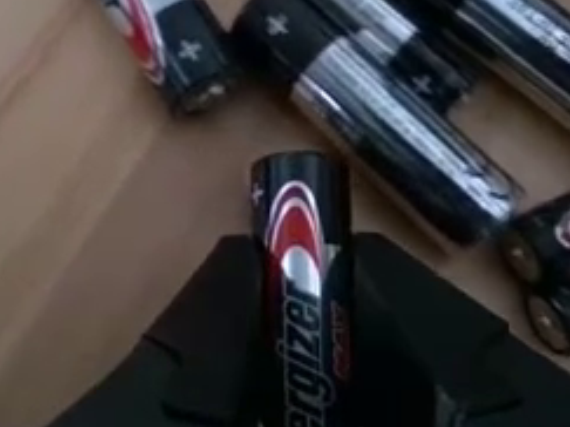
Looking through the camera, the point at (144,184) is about 114 millimeters away.
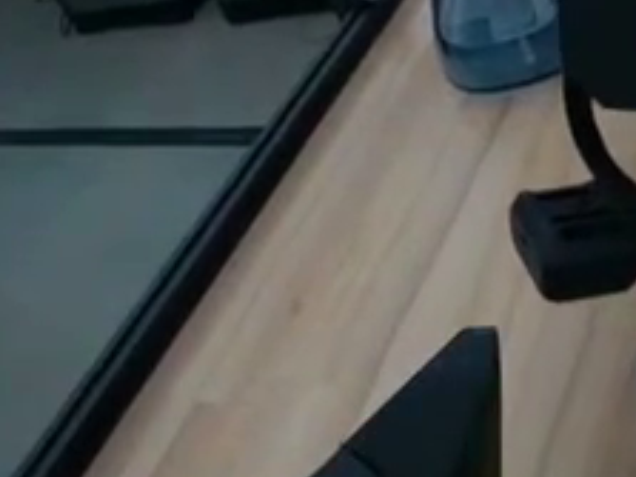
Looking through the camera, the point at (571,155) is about 487 millimeters away.
